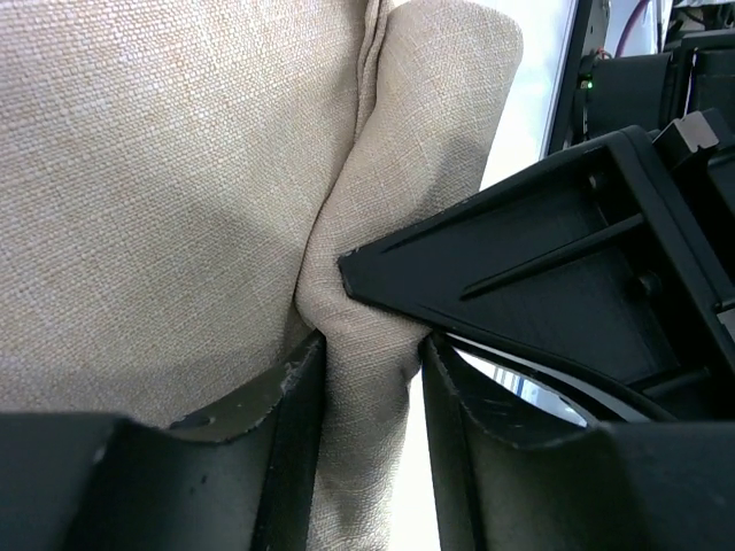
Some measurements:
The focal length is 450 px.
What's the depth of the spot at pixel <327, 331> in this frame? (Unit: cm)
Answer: I'd estimate 13.6 cm.
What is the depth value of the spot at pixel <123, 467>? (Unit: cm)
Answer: Its depth is about 3.7 cm.
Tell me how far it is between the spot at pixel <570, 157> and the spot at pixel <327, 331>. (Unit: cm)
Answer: Looks like 8.2 cm.
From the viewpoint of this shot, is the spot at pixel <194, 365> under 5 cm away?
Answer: No.
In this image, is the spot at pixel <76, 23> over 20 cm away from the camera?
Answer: No.
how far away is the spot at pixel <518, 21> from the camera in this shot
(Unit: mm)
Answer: Approximately 256 mm.
